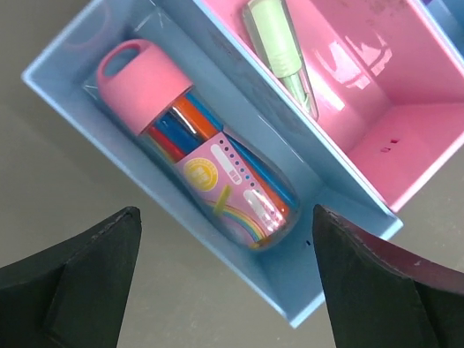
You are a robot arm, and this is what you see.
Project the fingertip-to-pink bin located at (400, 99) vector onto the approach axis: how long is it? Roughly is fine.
0.10 m.

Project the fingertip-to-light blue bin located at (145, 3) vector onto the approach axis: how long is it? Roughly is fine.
0.10 m.

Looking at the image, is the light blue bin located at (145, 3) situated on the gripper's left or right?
Left.

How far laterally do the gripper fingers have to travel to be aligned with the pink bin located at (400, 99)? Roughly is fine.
Right 0.11 m.

